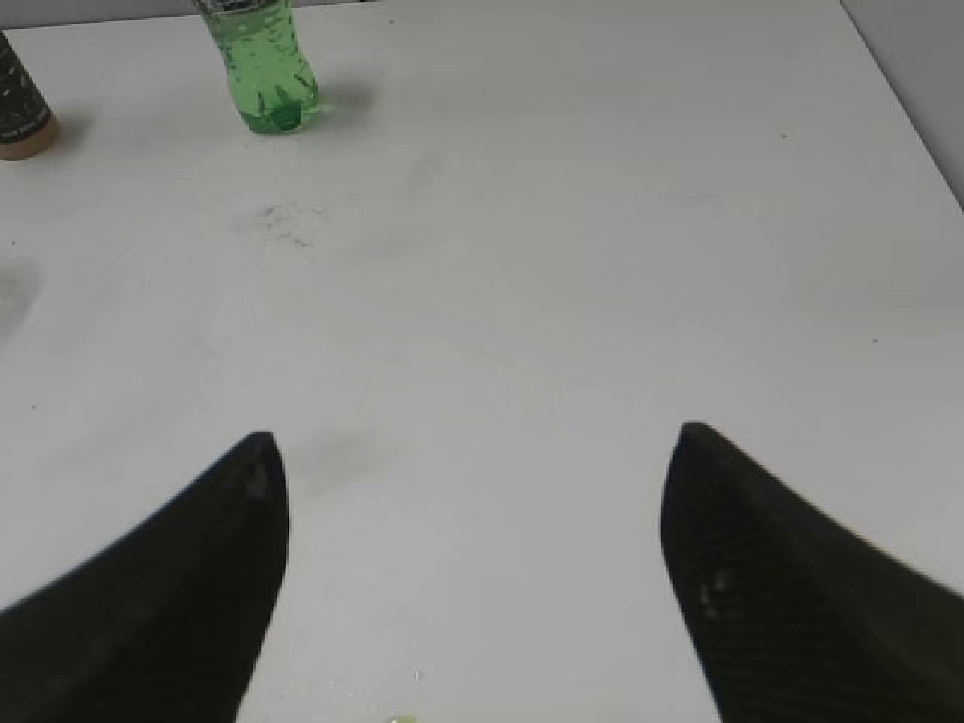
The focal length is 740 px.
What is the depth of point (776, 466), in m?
0.366
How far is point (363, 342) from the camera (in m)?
0.423
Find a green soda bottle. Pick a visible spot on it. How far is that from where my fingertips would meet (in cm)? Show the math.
Where the fingertips would meet: pixel (478, 489), depth ≈ 12.1 cm
Green soda bottle: pixel (273, 82), depth ≈ 50.9 cm
Forward = object depth - fingertip depth = 50.9 - 12.1 = 38.8 cm
Right of the fingertips ≈ -14.4 cm
Down from the fingertips ≈ -19.8 cm
Total distance = √(forward² + right² + down²) = √(38.8² + (-14.4)² + (-19.8)²) = 45.9 cm
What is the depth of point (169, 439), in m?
0.394
